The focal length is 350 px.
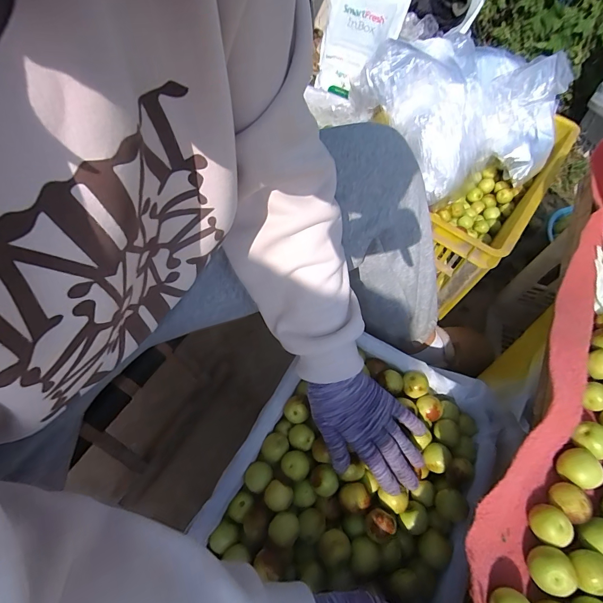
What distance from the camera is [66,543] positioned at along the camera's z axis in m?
0.214

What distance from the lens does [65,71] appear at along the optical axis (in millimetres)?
150

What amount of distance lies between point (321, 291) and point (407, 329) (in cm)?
26.2

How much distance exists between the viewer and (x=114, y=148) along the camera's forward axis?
172 millimetres

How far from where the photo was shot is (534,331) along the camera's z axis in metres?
0.688

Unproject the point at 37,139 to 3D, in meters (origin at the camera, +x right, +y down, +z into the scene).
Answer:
(-0.114, -0.070, 0.153)

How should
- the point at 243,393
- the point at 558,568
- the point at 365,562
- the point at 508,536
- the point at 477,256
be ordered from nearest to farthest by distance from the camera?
the point at 558,568 < the point at 508,536 < the point at 365,562 < the point at 477,256 < the point at 243,393

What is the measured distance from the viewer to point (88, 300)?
189mm

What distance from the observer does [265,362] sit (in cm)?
72.2

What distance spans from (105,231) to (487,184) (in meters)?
0.882

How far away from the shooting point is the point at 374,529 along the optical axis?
38.9 centimetres

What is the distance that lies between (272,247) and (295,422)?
0.783ft

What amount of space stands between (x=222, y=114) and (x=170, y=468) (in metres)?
0.583

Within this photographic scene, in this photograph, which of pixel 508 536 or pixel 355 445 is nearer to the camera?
pixel 508 536

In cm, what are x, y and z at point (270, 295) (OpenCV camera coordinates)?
(-3.5, -0.7, 39.4)

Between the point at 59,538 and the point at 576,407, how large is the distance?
0.428 meters

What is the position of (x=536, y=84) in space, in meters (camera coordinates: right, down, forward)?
(0.452, -0.418, 0.679)

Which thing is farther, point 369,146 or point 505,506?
point 369,146

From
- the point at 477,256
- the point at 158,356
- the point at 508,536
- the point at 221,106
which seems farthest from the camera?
the point at 477,256

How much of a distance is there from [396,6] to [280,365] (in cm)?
125.0

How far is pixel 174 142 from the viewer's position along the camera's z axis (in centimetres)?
22.4

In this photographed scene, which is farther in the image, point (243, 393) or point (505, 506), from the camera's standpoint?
point (243, 393)

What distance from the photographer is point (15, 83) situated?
5.63 inches
